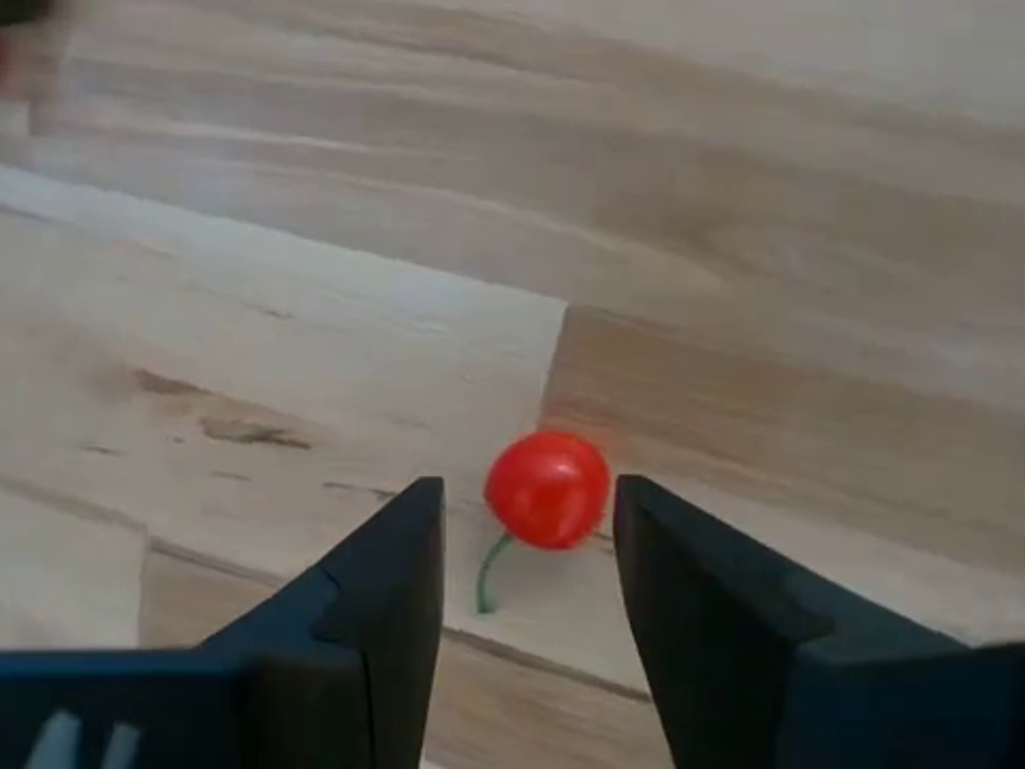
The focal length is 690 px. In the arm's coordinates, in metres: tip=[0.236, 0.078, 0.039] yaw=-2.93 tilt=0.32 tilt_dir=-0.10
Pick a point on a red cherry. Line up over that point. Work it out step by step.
Red cherry: at (545, 490)
Where the gripper would land: (593, 401)
Gap right in the image ≈ -0.006 m
Gap up in the image ≈ -0.014 m
Image right, in the arm's axes = (cos(yaw), sin(yaw)) = (cos(-2.93), sin(-2.93)) = (-0.978, -0.210)
Image up, in the arm's axes = (-sin(yaw), cos(yaw)) = (0.210, -0.978)
Move = gap right * image right + gap up * image up = -0.006 * (-0.978, -0.210) + (-0.014) * (0.210, -0.978) = (0.003, 0.015) m
New position = tip + move = (0.236, 0.078) + (0.003, 0.015) = (0.239, 0.093) m
Length of the move = sqrt(0.003^2 + 0.015^2) = 0.015 m
Lined up before moving (within 0.02 m)? 0.015 < 0.02, so yes
